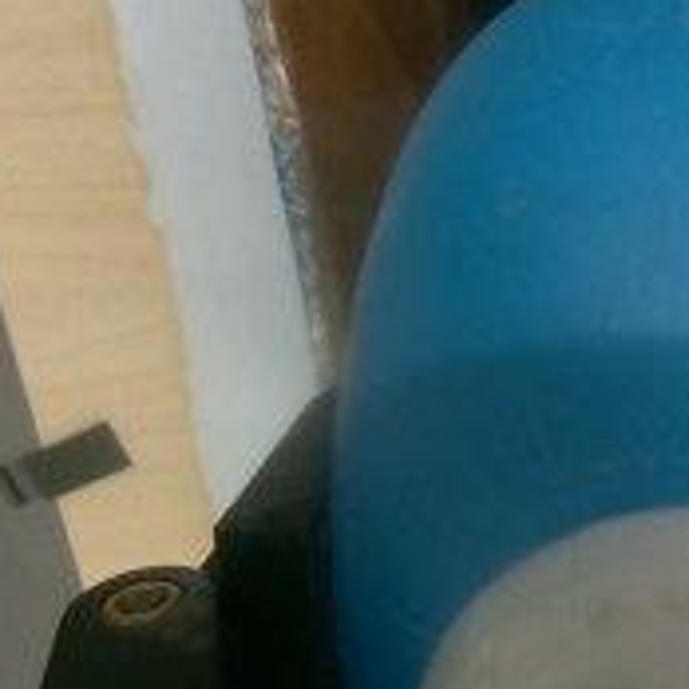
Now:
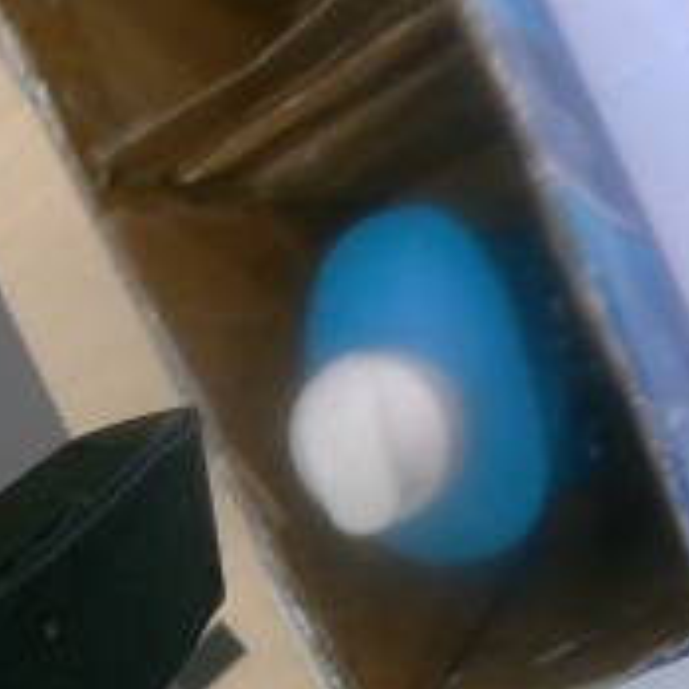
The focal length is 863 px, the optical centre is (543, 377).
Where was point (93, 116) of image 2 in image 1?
out of view
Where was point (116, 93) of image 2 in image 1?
out of view
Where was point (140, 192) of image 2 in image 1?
out of view
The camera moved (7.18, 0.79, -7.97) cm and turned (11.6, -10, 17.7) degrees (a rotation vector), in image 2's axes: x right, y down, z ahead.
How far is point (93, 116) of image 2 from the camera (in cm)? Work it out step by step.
In image 1: out of view, so can't triangulate
Depth ≈ 21.4 cm
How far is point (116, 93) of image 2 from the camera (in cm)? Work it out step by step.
In image 1: out of view, so can't triangulate
Depth ≈ 22.6 cm
